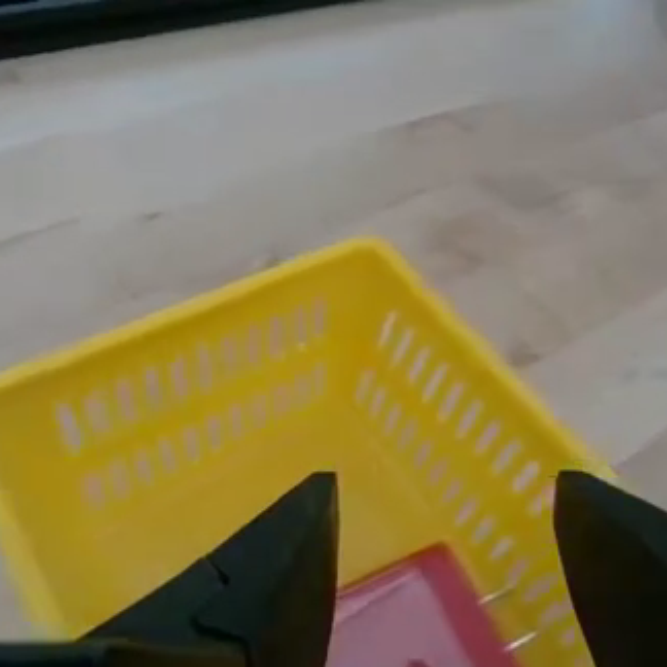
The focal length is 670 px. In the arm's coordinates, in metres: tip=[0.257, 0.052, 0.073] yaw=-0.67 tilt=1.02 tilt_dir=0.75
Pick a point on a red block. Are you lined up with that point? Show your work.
Red block: pixel (418, 657)
Going straight down, the gripper lands at: (371, 600)
Offset right in the picture ≈ 0.010 m
Offset up in the picture ≈ -0.011 m
Picture right, in the arm's axes = (cos(yaw), sin(yaw)) = (cos(-0.67), sin(-0.67)) = (0.784, -0.621)
Picture up, in the arm's axes = (-sin(yaw), cos(yaw)) = (0.621, 0.784)
Move = offset right * picture right + offset up * picture up = 0.010 * (0.784, -0.621) + (-0.011) * (0.621, 0.784) = (0.001, -0.015) m
Goal = tip + move = (0.257, 0.052) + (0.001, -0.015) = (0.258, 0.037) m
Length of the move = sqrt(0.001^2 + (-0.015)^2) = 0.015 m
Lined up (within 0.02 m)? 0.015 < 0.02, so yes
